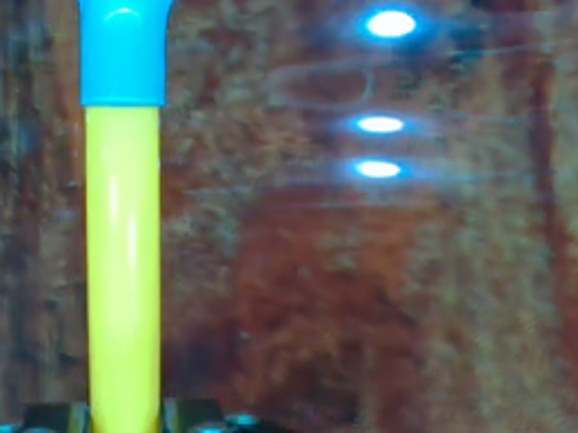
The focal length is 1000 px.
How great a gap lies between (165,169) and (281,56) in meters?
0.060

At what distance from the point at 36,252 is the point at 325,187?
0.365 feet

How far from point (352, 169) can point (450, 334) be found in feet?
0.252

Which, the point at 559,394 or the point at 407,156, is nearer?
the point at 407,156

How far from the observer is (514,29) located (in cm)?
38.8

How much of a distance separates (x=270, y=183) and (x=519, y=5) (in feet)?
0.370

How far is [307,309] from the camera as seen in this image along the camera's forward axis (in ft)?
1.290

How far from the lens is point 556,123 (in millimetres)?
399

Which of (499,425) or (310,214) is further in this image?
(499,425)

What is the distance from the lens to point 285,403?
399 mm

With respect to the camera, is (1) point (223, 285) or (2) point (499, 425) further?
(2) point (499, 425)

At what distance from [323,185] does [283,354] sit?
6.7 cm

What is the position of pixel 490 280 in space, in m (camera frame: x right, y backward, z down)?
(0.076, -0.407, 0.024)

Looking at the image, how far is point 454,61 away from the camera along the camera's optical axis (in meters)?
0.386

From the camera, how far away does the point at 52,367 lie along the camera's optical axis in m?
0.376

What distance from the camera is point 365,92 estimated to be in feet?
1.249

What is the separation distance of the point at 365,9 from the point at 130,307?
0.236 m

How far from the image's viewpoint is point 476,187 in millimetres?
398

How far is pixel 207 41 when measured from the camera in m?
0.363

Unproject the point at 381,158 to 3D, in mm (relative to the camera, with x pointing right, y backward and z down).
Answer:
(34, -387, -22)

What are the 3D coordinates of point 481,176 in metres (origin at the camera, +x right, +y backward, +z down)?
(0.072, -0.397, -0.016)
